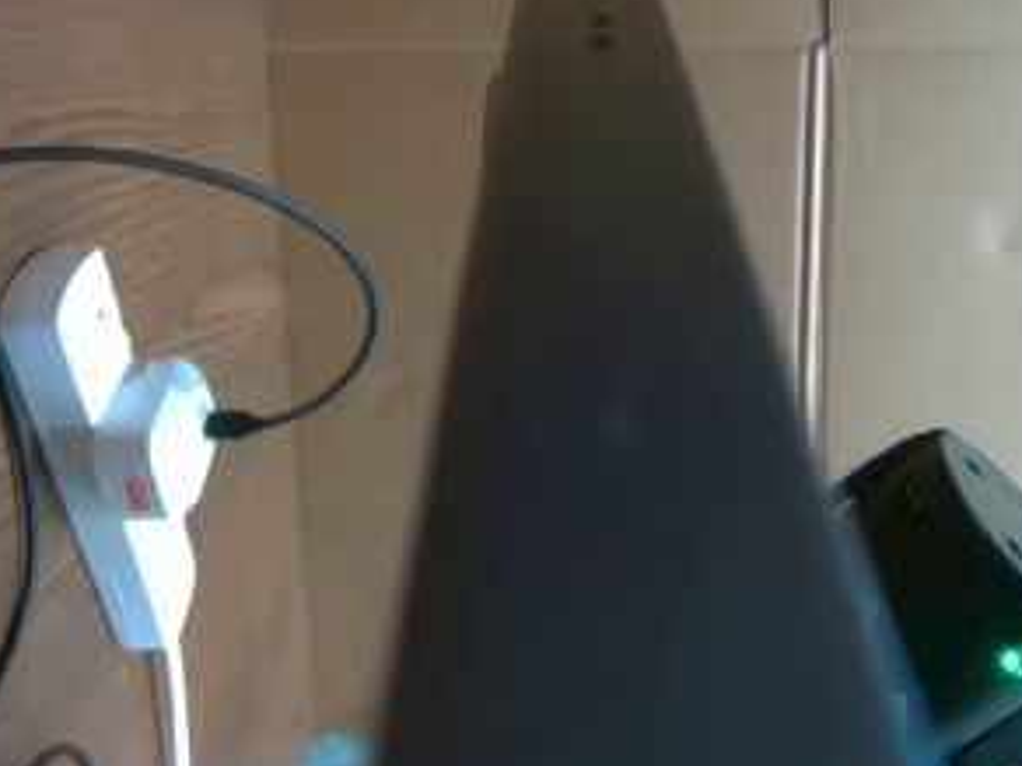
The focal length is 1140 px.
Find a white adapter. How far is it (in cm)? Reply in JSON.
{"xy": [117, 410], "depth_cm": 46.5}
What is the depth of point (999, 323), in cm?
98.1
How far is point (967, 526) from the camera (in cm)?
23.4
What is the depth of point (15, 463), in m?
0.438
